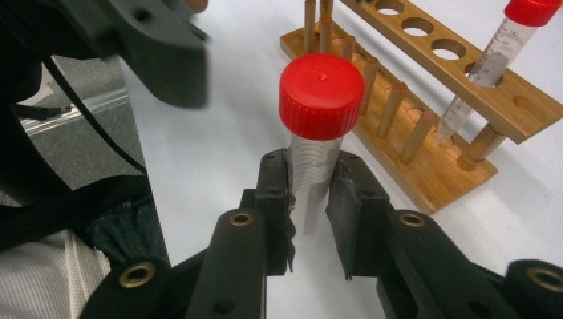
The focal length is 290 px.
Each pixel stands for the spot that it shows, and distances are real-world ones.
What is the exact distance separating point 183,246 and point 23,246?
164mm

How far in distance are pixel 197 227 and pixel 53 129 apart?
1.285 metres

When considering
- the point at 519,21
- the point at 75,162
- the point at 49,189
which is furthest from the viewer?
the point at 75,162

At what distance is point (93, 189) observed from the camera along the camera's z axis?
12.06 inches

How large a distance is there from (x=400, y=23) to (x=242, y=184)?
0.177 metres

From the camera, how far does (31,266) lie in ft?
0.800

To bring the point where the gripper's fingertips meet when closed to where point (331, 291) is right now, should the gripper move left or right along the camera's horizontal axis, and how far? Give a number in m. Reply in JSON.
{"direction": "right", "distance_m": 0.026}

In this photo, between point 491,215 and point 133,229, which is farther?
point 133,229

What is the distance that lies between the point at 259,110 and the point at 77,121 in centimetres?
121.9

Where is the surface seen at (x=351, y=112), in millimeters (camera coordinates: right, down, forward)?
(16, -11, 66)

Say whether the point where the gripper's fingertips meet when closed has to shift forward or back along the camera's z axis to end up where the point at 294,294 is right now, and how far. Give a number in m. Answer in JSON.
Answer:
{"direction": "forward", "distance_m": 0.089}

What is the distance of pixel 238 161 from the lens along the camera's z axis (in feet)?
0.855

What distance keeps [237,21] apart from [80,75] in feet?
4.293

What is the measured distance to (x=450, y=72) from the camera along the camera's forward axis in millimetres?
185

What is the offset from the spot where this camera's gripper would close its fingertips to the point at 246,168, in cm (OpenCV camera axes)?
(-4.0, 0.1, 14.4)

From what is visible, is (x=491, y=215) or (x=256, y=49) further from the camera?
(x=256, y=49)

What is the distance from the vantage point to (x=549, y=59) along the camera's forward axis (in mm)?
301

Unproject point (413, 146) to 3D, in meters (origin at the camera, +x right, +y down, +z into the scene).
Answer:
(0.097, -0.009, 0.211)

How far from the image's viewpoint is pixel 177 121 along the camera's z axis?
0.290 m

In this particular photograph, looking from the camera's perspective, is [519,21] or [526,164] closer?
[519,21]

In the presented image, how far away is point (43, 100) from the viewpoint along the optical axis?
125.3 cm

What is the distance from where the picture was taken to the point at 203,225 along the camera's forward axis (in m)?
0.231

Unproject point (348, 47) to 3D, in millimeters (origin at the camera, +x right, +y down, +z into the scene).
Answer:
(54, -90, 232)

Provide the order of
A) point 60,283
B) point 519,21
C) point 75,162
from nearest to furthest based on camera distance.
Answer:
point 519,21 → point 60,283 → point 75,162

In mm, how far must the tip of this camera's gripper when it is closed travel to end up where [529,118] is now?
144

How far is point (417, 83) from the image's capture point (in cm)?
30.0

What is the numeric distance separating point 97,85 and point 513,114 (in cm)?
149.9
